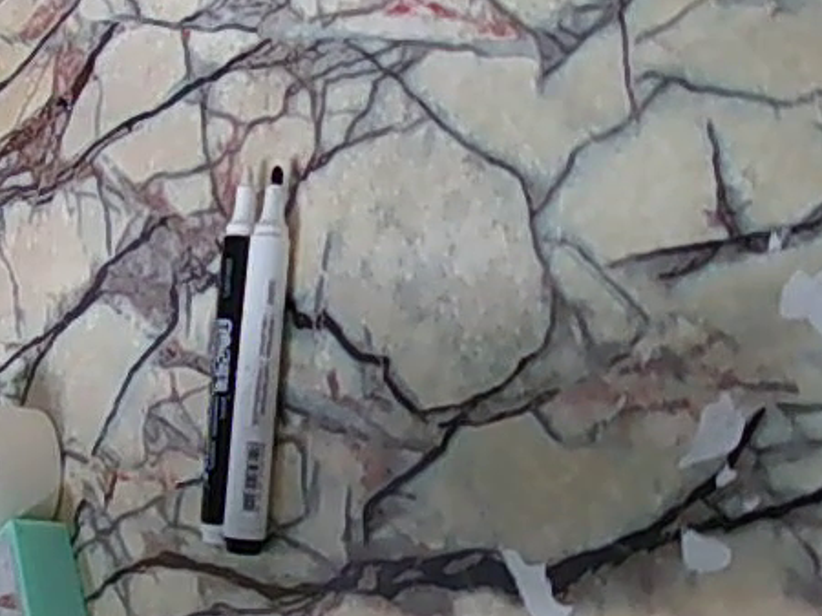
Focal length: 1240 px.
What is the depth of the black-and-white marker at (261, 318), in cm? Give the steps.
Real span ≈ 13.5 cm
Edges: (245, 553), (271, 174)
Apparent span = √((271 − 245)² + (553 − 174)²) = 380 px
Depth = focal length × real span ÷ apparent span = 1240 × 13.5 ÷ 380 = 44.1 cm
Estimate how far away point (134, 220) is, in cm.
54.0
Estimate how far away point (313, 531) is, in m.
0.413
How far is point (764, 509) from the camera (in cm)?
27.8
